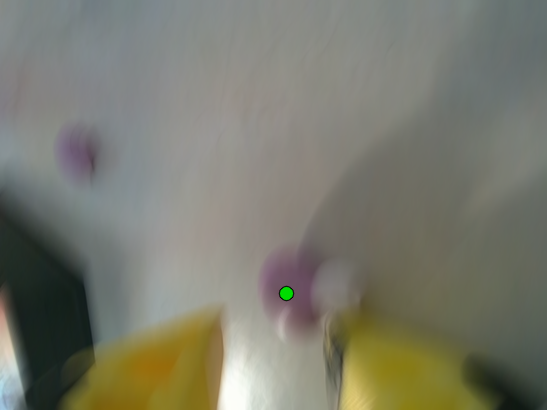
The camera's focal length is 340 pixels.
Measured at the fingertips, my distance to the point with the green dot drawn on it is 15 mm.
